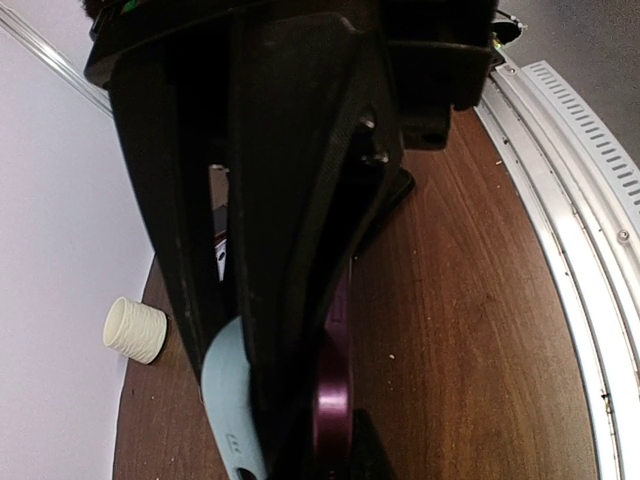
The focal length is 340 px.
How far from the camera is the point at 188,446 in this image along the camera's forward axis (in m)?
0.37

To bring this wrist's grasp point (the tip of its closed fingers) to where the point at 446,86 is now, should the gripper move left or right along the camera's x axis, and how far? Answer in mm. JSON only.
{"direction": "right", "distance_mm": 29}

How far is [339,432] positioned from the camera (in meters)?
0.06

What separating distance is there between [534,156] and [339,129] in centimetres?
33.7

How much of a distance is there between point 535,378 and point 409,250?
176 millimetres

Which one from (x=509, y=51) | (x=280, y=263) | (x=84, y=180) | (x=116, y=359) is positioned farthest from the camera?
(x=84, y=180)

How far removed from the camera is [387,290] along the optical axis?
32.7cm

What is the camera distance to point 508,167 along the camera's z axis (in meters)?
0.31

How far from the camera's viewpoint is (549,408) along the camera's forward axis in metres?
0.19

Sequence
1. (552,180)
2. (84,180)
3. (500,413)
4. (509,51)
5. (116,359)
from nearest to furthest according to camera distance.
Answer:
(500,413), (552,180), (509,51), (116,359), (84,180)

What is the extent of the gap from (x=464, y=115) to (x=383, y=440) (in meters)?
0.38

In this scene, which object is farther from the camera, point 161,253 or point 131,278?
point 131,278

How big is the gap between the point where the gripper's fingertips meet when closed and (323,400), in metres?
0.04

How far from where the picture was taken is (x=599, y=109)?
0.880ft

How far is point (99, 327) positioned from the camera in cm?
56.4

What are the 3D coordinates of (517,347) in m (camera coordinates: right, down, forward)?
(0.149, 0.077, 0.231)

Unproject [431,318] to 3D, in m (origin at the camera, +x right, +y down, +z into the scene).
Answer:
(0.091, 0.060, 0.287)

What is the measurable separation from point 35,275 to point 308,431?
0.69 m

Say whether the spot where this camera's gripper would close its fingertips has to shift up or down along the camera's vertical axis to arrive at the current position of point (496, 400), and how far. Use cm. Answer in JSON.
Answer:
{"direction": "down", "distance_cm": 6.2}

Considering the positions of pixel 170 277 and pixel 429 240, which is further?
pixel 429 240

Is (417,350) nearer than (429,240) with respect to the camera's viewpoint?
Yes

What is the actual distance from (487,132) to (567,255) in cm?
18.2

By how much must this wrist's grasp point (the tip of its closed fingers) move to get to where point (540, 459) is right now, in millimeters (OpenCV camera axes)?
(152, 98, 85)

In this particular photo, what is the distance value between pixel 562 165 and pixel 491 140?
9.1 centimetres

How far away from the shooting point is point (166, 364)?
482 millimetres

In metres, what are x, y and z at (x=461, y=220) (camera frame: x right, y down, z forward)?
(0.131, -0.030, 0.317)

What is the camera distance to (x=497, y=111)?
35.3cm
